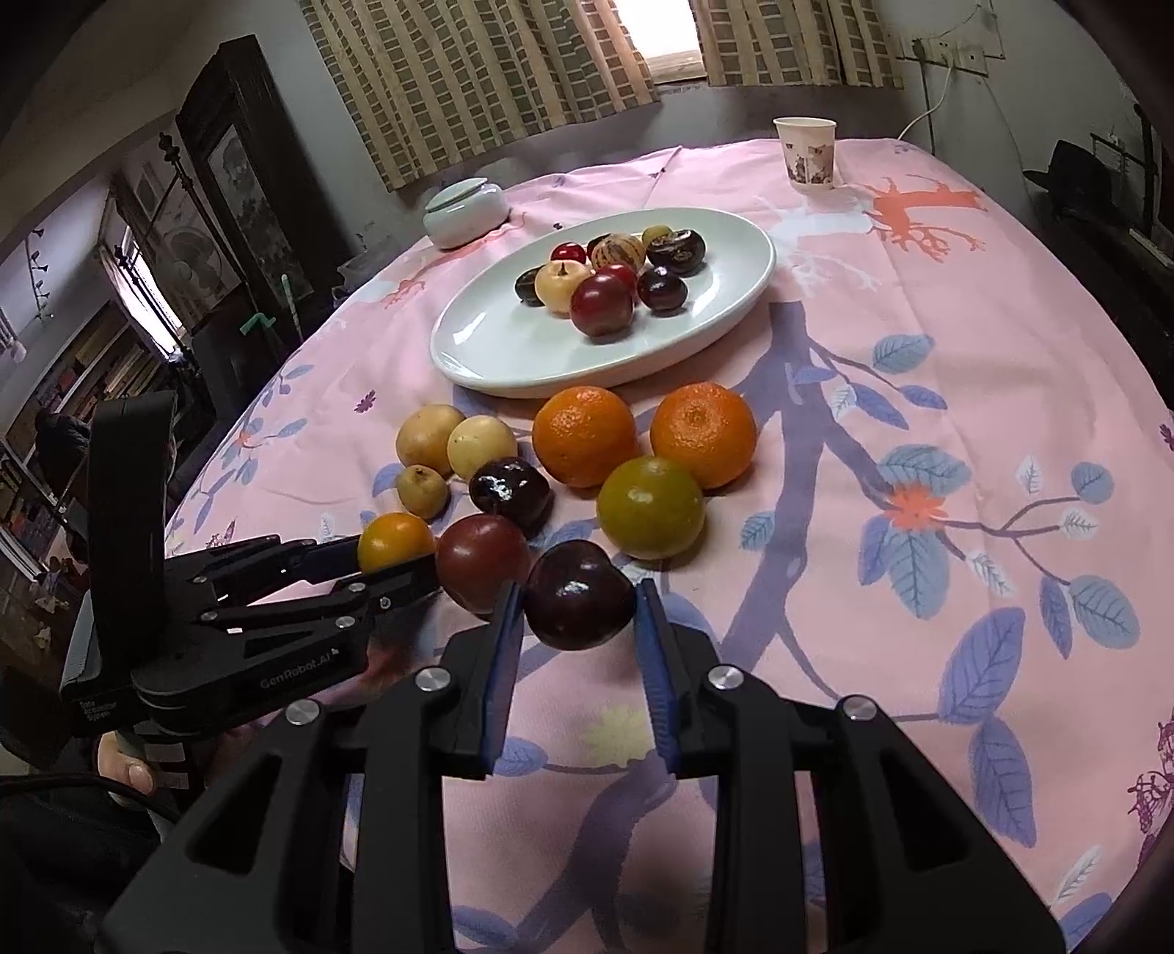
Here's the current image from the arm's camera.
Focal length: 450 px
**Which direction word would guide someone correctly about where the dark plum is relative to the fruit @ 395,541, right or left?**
Right

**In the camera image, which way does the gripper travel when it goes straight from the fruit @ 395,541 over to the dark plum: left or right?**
Right

